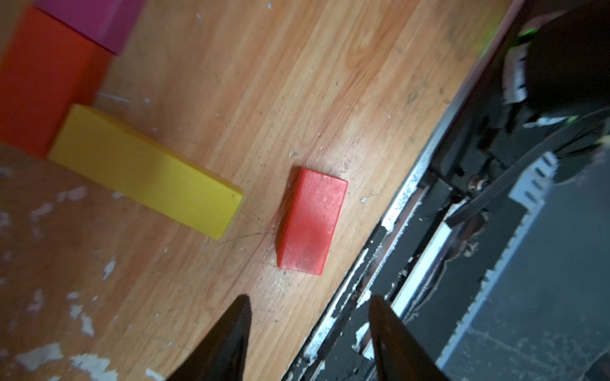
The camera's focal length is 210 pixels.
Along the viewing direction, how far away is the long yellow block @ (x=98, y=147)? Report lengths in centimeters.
10.6 cm.

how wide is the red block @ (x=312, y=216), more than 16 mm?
Yes.

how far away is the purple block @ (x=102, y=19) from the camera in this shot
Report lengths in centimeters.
9.8 cm.

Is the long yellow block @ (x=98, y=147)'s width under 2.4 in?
Yes.

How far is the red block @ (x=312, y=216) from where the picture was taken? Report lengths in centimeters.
13.0 cm.

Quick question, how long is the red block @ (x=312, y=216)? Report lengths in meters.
0.058 m.

